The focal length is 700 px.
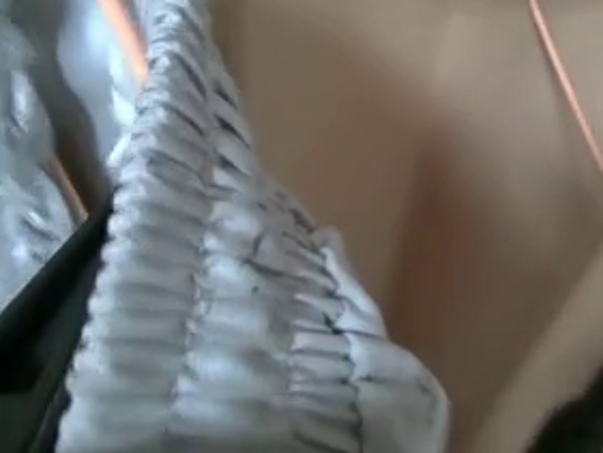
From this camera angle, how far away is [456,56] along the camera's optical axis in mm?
425

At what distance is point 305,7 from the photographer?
1.368ft

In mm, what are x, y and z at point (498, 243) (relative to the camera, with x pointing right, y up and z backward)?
(154, -13, -525)

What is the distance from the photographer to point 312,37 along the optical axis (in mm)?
431

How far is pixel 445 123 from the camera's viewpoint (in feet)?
1.503

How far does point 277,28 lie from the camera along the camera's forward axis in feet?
1.406

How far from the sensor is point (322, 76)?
0.449 meters

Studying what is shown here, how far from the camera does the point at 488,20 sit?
40.0 cm

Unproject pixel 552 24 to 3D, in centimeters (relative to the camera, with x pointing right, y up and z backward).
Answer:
(14.7, 11.9, -38.7)

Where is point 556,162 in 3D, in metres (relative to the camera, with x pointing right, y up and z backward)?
(0.175, 0.044, -0.455)

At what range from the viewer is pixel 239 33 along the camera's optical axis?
1.417 ft

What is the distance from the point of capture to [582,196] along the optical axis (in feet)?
1.547
